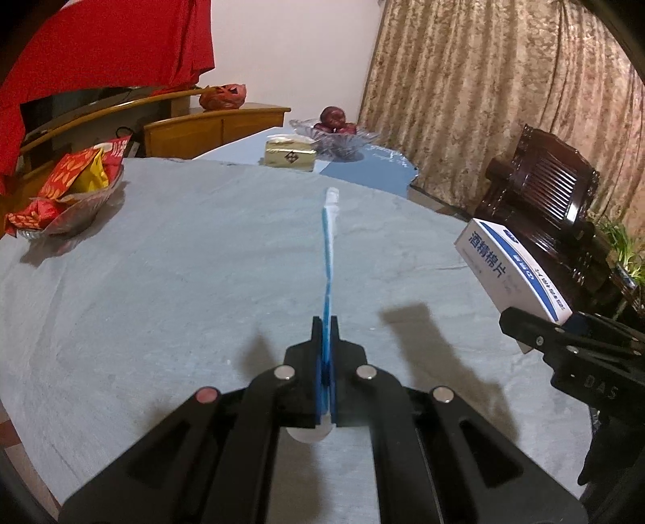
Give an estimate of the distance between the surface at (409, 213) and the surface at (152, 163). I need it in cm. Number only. 66.3
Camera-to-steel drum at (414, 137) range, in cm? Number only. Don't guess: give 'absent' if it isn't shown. absent
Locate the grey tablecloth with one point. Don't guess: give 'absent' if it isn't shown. (182, 282)
